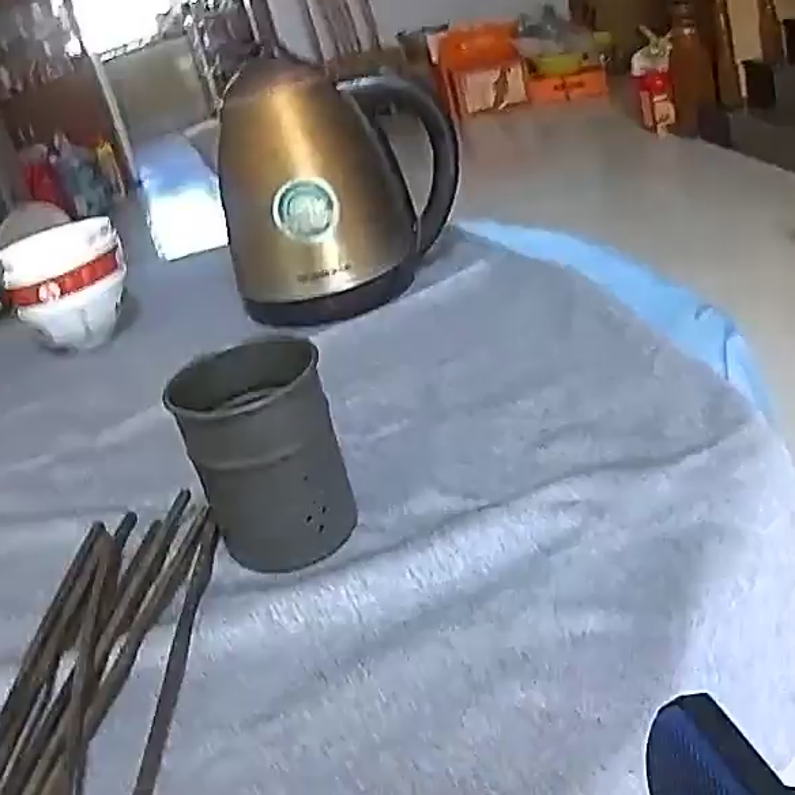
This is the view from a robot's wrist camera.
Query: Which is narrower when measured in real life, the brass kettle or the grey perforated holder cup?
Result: The grey perforated holder cup.
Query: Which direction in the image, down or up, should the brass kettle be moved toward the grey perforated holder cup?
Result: Down.
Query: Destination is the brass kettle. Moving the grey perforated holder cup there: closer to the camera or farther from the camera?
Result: Farther.
